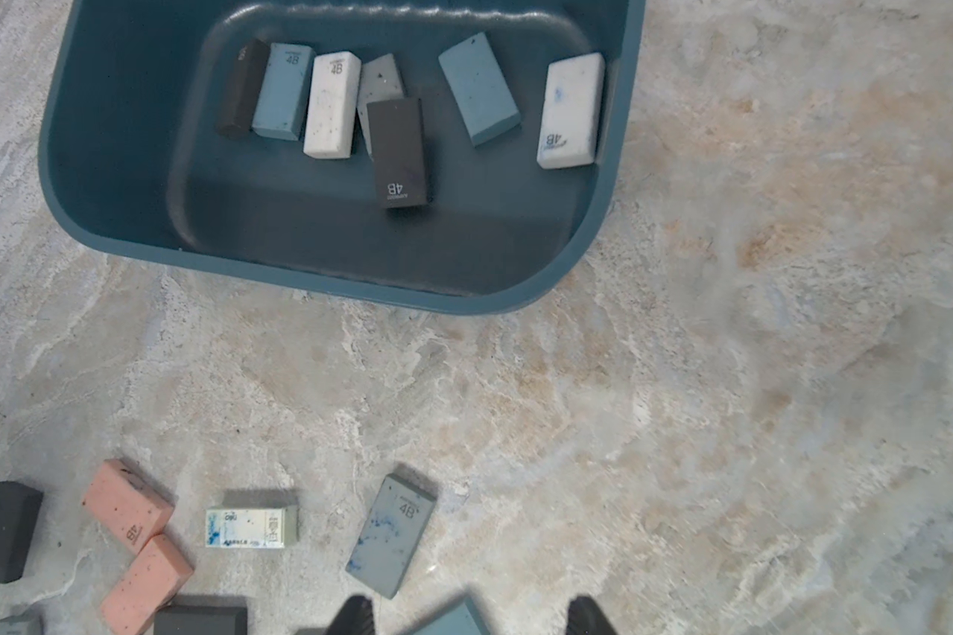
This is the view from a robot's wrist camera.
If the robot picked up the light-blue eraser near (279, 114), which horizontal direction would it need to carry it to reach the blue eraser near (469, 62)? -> right
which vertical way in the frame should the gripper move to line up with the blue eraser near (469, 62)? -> up
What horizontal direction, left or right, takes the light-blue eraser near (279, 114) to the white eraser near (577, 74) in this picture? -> right
